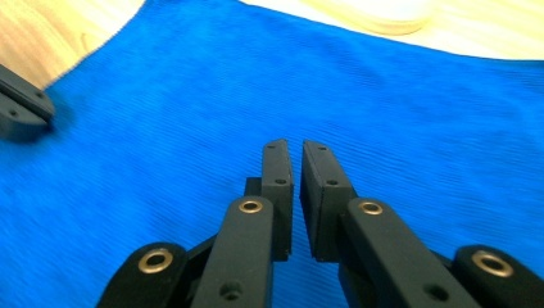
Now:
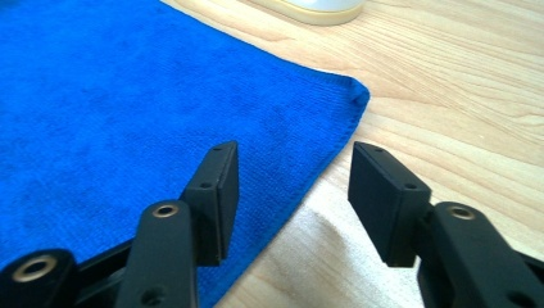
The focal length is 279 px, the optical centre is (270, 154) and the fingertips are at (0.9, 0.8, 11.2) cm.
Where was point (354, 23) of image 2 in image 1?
[421, 34]
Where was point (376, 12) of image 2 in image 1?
[444, 22]
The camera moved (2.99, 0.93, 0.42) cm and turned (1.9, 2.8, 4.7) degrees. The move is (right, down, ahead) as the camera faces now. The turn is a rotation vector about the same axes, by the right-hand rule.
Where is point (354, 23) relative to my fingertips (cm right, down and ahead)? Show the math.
In image 1: (421, 34)
Lens distortion: small
Without the rotation = (421, 34) rotated by (-1.9, -2.8, -4.7) degrees = (392, 37)
Disparity in x = 392 - 354 = 38 px
Pixels from centre = 392 - 270 = 122 px
Depth = (focal length * move right - pixels from centre * move ahead) / disparity = (279 * 2.99 - 122 * 0.42) / 38 = (834.21 - 51.24) / 38 = 782.97 / 38 = 20.6 cm
Right of the camera = (x - centre x) * depth / focal length = (354 - 270) * 20.6 / 279 = 6.2 cm
Down from the camera = (y - centre y) * depth / focal length = (23 - 154) * 20.6 / 279 = -9.7 cm
From the fingertips = (right, down, depth) - fingertips = (6.2, -9.7, 20.6) - (0.9, 0.8, 11.2) = (5.3, -10.5, 9.4) cm
Is that point where the fingertips would close? no
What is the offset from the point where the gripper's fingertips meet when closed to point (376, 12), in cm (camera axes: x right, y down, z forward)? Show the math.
In image 1: (444, 22)
Lens distortion: small
Without the rotation = (444, 22) rotated by (-1.9, -2.8, -4.7) degrees = (413, 24)
Disparity in x = 413 - 376 = 37 px
Pixels from centre = 413 - 270 = 143 px
Depth = (focal length * move right - pixels from centre * move ahead) / disparity = (279 * 2.99 - 143 * 0.42) / 37 = (834.21 - 60.06) / 37 = 774.15 / 37 = 20.9 cm
Right of the camera ~ 8.0 cm
Down from the camera ~ -10.8 cm
From the fingertips = (right, down, depth) - fingertips = (8.0, -10.8, 20.9) - (0.9, 0.8, 11.2) = (7.1, -11.6, 9.7) cm
Is that point where the fingertips would close? no
